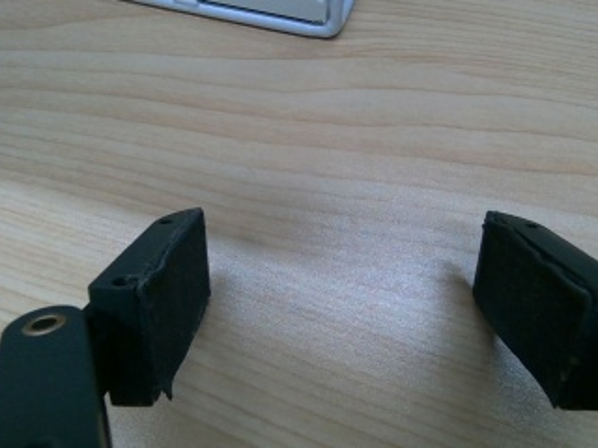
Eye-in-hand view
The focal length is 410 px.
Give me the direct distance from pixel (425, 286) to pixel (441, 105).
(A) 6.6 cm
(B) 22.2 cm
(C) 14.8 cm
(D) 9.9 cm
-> (A)
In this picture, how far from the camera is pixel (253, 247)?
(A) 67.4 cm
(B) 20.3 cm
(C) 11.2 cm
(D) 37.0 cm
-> (C)
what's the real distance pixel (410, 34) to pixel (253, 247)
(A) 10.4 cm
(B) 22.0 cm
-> (A)
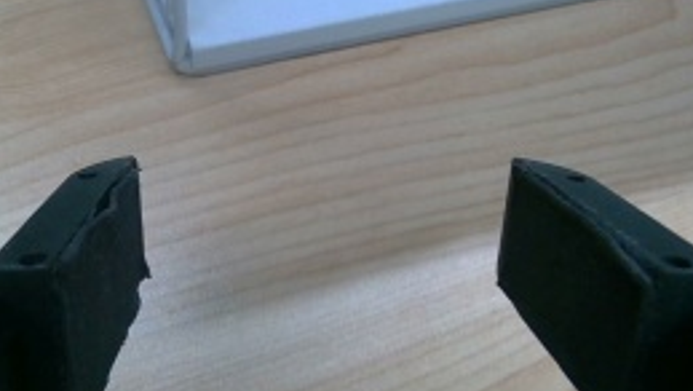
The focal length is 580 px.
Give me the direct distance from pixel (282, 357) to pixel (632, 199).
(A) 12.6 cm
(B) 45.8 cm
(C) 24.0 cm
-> (A)
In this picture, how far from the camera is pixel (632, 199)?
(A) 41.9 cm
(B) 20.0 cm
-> (B)
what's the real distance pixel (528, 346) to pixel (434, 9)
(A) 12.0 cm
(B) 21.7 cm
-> (A)
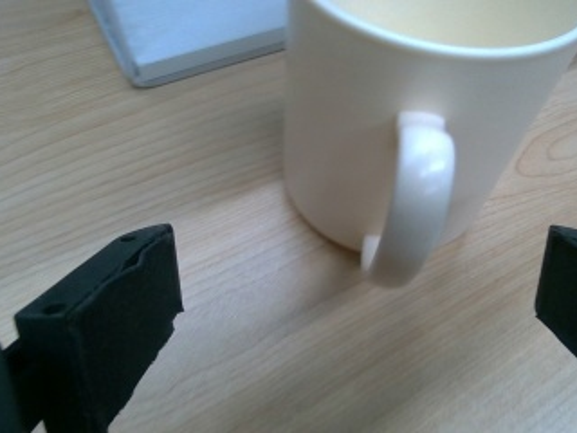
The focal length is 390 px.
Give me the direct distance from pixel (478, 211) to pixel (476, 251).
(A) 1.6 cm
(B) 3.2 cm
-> (A)
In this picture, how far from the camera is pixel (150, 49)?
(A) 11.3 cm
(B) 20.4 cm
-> (B)
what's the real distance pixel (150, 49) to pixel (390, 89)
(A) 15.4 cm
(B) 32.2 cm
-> (A)
